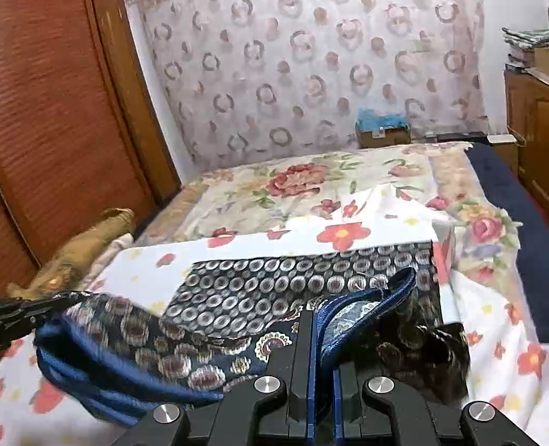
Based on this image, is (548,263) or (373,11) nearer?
(548,263)

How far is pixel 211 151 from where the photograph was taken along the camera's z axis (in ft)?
8.37

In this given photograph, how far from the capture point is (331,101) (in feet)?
6.92

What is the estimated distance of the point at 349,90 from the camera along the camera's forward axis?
2038 mm

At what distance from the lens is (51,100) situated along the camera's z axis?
966mm

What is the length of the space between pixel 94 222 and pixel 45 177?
0.943 feet

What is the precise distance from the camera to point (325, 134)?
88.06 inches

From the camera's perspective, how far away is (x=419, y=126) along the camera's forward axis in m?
2.00

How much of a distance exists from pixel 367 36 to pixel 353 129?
0.65 metres

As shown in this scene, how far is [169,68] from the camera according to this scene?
2.28 metres

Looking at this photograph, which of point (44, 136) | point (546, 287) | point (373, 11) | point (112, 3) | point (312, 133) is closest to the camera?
point (546, 287)

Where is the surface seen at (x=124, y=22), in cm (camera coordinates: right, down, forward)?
(-78.2, -99.0, 130.8)

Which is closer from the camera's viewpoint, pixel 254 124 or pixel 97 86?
pixel 97 86

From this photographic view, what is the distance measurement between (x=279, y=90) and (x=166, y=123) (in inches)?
35.00

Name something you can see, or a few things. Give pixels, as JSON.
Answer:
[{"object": "scarf", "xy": [155, 343]}, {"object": "floral cover", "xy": [314, 185]}, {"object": "wooden wardrobe", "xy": [24, 101]}]

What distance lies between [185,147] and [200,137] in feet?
0.60

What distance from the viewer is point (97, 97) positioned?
3.950 feet

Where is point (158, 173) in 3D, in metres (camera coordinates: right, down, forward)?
(-0.591, -0.251, 1.601)
